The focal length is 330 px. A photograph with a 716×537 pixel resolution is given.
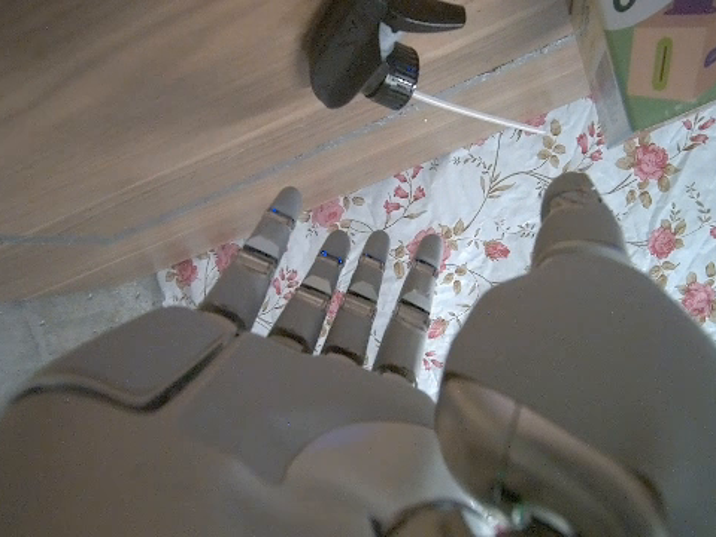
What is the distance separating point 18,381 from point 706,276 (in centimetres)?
105.4

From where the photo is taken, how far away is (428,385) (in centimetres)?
61.9

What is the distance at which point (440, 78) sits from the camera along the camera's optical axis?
0.913ft

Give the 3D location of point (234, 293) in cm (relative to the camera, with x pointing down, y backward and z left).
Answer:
(0.8, -11.0, 4.0)

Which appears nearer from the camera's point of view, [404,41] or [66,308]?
[404,41]

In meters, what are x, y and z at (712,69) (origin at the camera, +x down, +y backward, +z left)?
(-0.088, -0.156, -0.169)

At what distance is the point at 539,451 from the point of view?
42 millimetres

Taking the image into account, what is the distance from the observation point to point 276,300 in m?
0.638

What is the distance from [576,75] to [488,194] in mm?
207

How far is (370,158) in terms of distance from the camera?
1.401ft

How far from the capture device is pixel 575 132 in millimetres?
549

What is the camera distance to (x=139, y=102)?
0.588 ft

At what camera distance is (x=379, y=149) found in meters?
0.403

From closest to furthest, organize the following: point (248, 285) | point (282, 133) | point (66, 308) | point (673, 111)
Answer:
1. point (248, 285)
2. point (673, 111)
3. point (282, 133)
4. point (66, 308)

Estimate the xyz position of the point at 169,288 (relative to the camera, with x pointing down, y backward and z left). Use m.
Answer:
(0.037, -0.656, 0.365)

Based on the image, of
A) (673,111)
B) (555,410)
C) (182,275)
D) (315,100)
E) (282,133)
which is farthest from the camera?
(182,275)

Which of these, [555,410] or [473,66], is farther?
[473,66]

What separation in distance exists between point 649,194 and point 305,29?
638mm

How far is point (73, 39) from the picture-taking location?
13.3cm

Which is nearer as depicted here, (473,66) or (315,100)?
(315,100)

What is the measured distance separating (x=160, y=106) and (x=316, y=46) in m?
0.092

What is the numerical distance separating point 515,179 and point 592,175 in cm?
12.7

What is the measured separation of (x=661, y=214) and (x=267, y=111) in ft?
2.145
